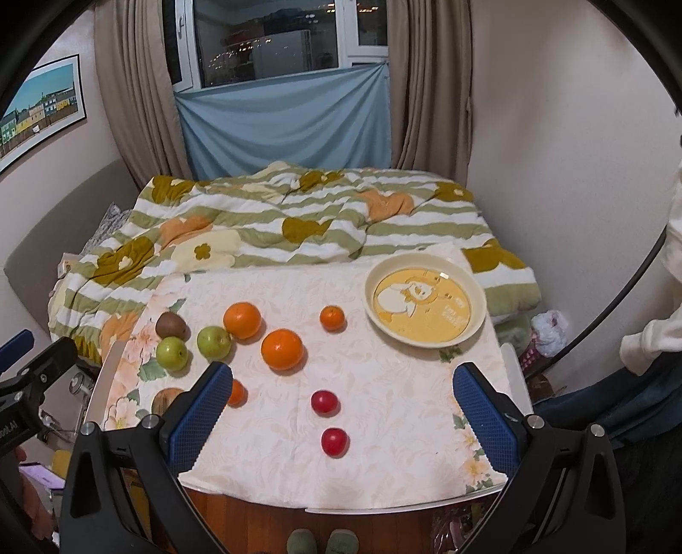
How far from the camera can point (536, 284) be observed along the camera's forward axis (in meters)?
0.56

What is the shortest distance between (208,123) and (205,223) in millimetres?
870

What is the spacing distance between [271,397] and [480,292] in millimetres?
351

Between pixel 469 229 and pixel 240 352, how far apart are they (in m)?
0.85

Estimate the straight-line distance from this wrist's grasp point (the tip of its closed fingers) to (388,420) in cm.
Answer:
21.1

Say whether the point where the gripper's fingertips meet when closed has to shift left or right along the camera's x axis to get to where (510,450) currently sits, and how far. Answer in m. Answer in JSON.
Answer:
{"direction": "right", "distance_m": 0.051}

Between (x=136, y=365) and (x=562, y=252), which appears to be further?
(x=562, y=252)

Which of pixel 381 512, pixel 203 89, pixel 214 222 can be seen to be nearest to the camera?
pixel 381 512

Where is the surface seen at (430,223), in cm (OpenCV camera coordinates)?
(32.6, -25.2, 90.7)

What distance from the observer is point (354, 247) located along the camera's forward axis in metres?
0.79

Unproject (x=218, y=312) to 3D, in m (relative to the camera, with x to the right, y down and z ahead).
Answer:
(-0.218, 0.037, 0.426)

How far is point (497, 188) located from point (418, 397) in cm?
110.0

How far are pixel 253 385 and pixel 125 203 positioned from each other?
5.382 ft

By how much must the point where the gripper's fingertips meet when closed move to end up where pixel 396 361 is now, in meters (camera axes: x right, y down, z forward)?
(0.074, 0.060, 0.221)

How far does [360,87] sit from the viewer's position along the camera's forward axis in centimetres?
116.0

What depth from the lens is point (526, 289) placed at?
55.5 centimetres

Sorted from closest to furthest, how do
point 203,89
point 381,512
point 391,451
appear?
point 381,512 < point 391,451 < point 203,89

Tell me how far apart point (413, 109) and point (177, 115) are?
1.33m

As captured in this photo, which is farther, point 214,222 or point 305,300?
point 214,222

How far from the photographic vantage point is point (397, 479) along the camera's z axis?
237 millimetres

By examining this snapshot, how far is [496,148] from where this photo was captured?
2.997 feet

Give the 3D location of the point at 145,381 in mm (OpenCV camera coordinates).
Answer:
(-325, 150, 325)

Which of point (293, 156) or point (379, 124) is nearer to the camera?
point (379, 124)

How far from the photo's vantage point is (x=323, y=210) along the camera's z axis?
3.303 feet

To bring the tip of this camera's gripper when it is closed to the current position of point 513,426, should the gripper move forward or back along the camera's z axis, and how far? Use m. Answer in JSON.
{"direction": "back", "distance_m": 0.068}

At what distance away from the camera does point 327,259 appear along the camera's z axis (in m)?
0.72

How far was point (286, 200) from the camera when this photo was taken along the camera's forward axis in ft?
3.65
